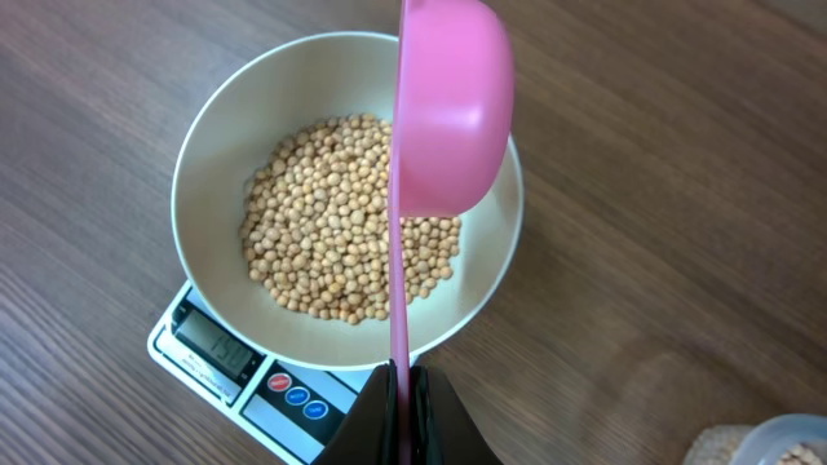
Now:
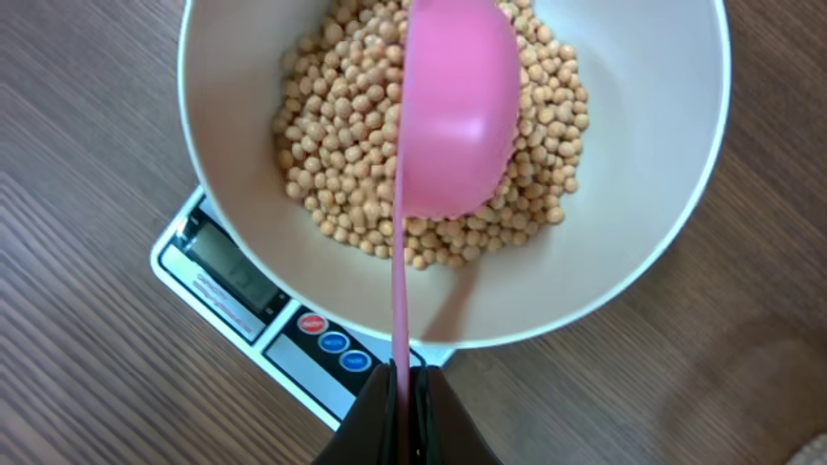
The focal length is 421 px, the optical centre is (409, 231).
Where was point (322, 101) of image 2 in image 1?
[275, 212]
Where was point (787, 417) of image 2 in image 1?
[677, 419]
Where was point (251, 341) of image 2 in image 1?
[230, 404]
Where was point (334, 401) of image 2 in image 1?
[302, 448]
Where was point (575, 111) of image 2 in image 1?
hidden
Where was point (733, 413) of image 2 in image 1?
[634, 422]
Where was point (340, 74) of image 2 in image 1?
[288, 192]
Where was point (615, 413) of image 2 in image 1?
[539, 434]
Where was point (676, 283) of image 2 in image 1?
[568, 318]
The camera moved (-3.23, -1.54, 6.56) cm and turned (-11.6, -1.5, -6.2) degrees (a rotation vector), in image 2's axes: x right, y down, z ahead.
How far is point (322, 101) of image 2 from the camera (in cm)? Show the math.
Match in image 1: (275, 212)
Lens distortion: small
With the camera's turn undone = (275, 212) rotated by (11.6, 1.5, 6.2) degrees = (290, 111)
Disparity in x = 290 − 322 = -32 px
Pixels from centre = 290 − 409 = -119 px
Depth = (focal length × move right − pixels from centre × move ahead) / disparity = (421 × (-3.23) − (-119) × 6.56) / (-32) = (-1359.83 − (-780.64)) / (-32) = -579.19 / (-32) = 18.1 cm
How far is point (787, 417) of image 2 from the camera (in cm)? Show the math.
Match in image 1: (677, 419)
Lens distortion: small
With the camera's turn undone = (677, 419) rotated by (11.6, 1.5, 6.2) degrees = (656, 352)
Disparity in x = 656 − 787 = -131 px
Pixels from centre = 656 − 409 = 247 px
Depth = (focal length × move right − pixels from centre × move ahead) / disparity = (421 × (-3.23) − 247 × 6.56) / (-131) = (-1359.83 − 1620.32) / (-131) = -2980.15 / (-131) = 22.7 cm
